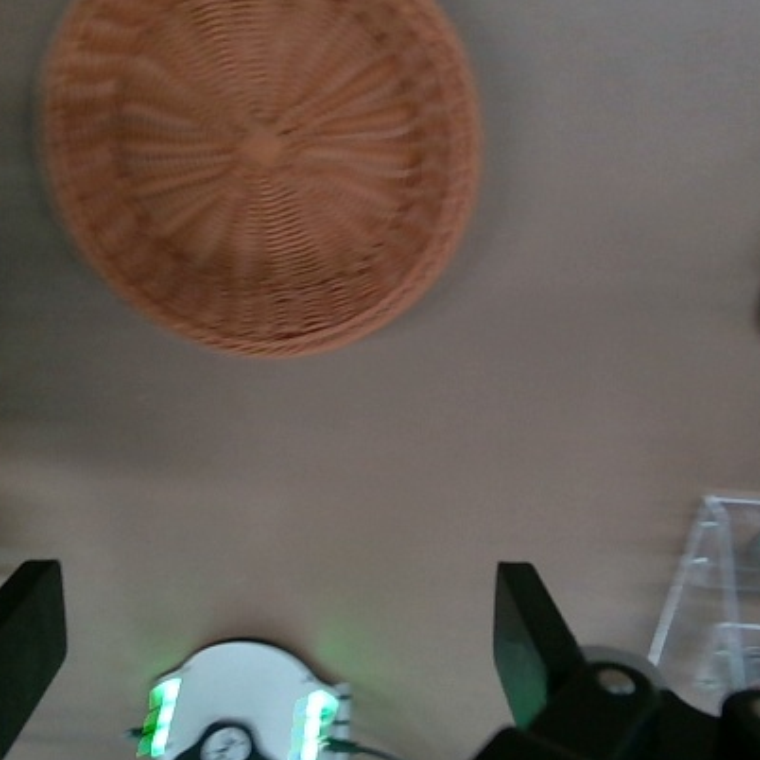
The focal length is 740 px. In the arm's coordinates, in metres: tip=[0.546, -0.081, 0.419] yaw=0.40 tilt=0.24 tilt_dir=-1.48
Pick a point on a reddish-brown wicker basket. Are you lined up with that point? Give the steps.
Reddish-brown wicker basket: at (261, 103)
Where the gripper would land: (360, 196)
Error right in the picture ≈ -0.069 m
Error up in the picture ≈ 0.066 m
Picture right, in the arm's axes = (cos(yaw), sin(yaw)) = (cos(0.40), sin(0.40)) = (0.921, 0.389)
Picture up, in the arm's axes = (-sin(yaw), cos(yaw)) = (-0.389, 0.921)
Move = error right × picture right + error up × picture up = -0.069 × (0.921, 0.389) + 0.066 × (-0.389, 0.921) = (-0.089, 0.034) m
New position = tip + move = (0.546, -0.081) + (-0.089, 0.034) = (0.457, -0.047) m
Distance to move = √((-0.089)² + 0.034²) = 0.095 m
Lined up (within 0.02 m)? 0.095 ≥ 0.02, so no
